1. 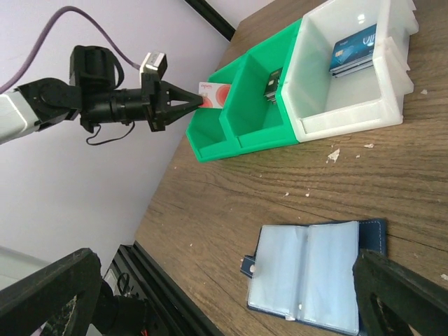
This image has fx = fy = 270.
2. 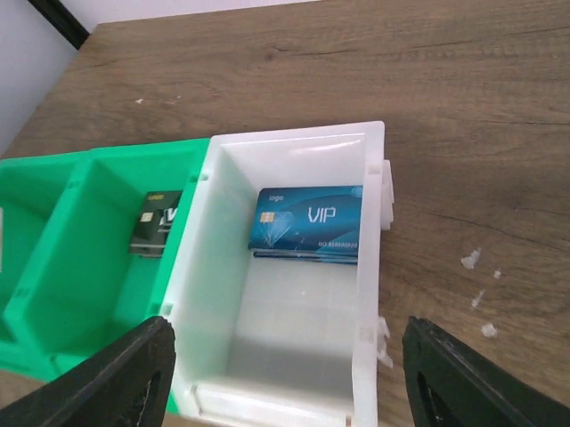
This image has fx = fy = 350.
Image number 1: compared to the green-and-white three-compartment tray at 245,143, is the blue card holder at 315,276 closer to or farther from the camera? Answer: closer
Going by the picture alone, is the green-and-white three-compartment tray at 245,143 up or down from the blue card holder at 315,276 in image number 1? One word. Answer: up
